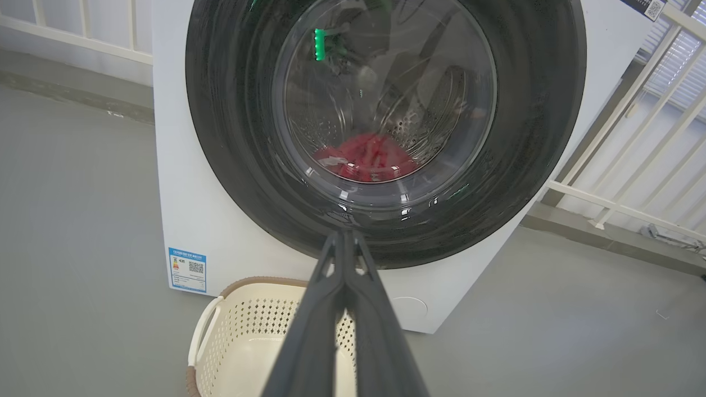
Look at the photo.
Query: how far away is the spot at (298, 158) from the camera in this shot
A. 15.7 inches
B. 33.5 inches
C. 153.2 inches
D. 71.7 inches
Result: A. 15.7 inches
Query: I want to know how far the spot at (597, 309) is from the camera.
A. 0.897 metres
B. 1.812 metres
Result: A. 0.897 metres
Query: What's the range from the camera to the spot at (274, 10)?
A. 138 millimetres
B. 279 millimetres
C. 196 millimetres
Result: B. 279 millimetres
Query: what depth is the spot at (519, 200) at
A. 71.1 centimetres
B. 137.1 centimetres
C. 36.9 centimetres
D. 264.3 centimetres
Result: C. 36.9 centimetres
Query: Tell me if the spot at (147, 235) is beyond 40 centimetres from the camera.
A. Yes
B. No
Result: A. Yes
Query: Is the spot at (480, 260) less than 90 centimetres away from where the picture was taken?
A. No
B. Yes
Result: B. Yes
